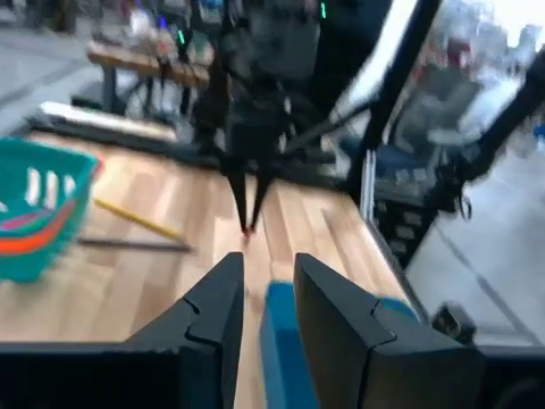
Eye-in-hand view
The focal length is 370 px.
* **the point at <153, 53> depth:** 1.79 m
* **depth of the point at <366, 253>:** 0.68 m
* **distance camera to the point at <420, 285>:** 2.21 m
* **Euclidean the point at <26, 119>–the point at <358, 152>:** 0.73 m
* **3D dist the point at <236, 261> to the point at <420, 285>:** 2.33 m
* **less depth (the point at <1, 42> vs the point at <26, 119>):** The point at <26, 119>
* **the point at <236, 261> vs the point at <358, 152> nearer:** The point at <236, 261>
